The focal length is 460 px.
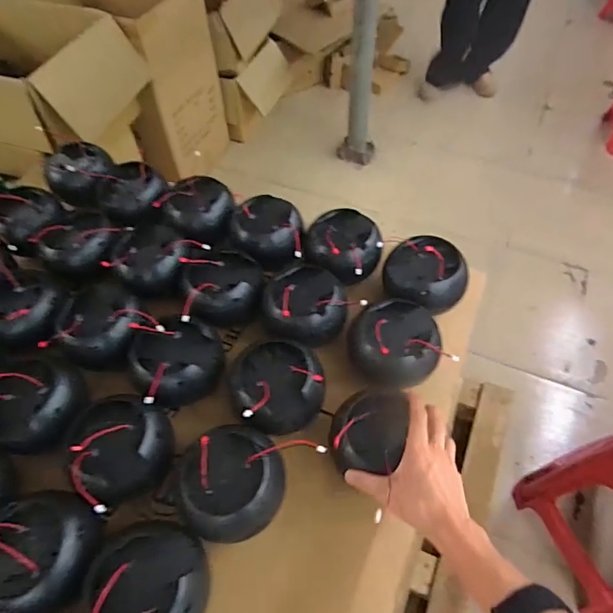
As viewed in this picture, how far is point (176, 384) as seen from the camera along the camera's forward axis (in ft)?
2.031

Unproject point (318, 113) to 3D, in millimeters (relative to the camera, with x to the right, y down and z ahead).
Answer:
(56, -864, 2049)

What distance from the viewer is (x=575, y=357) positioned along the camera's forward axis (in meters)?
1.398

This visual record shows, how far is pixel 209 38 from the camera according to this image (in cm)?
166.5

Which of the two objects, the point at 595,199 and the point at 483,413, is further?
the point at 595,199

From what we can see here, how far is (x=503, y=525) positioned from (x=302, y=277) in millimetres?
947

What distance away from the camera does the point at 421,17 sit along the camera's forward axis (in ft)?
6.648

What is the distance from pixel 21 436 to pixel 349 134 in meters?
1.667

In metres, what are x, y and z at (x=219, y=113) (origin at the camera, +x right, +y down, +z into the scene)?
(-0.362, -0.806, 1.905)

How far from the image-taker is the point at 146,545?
498 mm

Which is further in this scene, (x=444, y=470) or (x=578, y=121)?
(x=578, y=121)

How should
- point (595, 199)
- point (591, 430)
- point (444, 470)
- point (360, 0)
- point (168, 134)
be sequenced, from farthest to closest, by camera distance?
point (595, 199), point (168, 134), point (360, 0), point (591, 430), point (444, 470)

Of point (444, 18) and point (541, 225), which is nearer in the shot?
point (541, 225)

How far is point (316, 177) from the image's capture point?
189.2cm

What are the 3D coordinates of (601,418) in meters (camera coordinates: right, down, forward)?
(0.857, 0.326, 1.325)

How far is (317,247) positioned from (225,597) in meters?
0.489

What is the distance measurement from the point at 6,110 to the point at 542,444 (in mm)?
1984

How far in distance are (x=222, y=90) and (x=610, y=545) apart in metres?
1.966

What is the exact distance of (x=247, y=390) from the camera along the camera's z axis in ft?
1.945

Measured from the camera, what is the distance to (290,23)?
86.53 inches

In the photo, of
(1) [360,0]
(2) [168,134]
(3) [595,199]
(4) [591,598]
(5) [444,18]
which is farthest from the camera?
(5) [444,18]

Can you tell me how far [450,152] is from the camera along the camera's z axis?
6.623 ft

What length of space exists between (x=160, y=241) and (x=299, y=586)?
1.805ft
